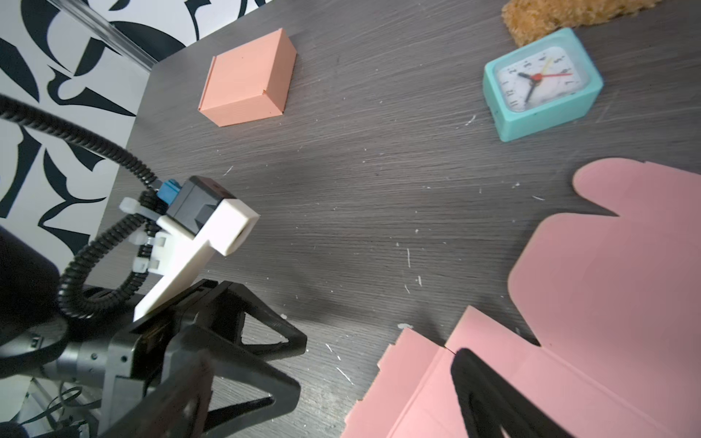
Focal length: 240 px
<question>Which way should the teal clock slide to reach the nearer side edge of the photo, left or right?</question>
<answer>Right</answer>
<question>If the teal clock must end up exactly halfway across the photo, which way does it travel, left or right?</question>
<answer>Left</answer>
